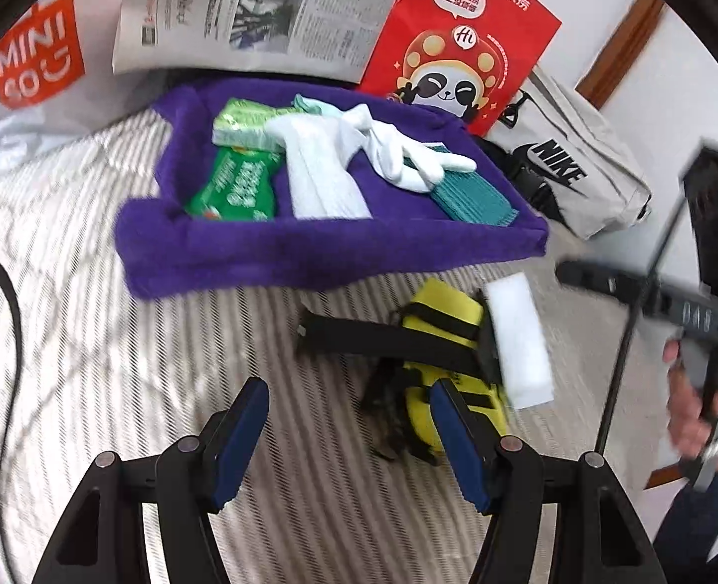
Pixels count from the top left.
Prompt: Which is farther away in this picture, the green pack at pixel (x=235, y=191) or the loose black straps at pixel (x=354, y=332)? Reply in plain English.
Response: The green pack is the farther one.

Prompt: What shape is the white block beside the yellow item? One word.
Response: Rectangular

Prompt: So how far away from us is the spot at (x=331, y=95) in this picture? Reply in plain English.
Response: Depth: 27.5 cm.

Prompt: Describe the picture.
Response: Two dark gripper arms reach over a striped cloth with a yellow and black strapped item and a white block, in front of a purple fabric-covered tray holding white gloves and green packs, with a newspaper, a red bag or box and a Nike bag behind it.

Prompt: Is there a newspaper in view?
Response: Yes, a newspaper is visible near the top.

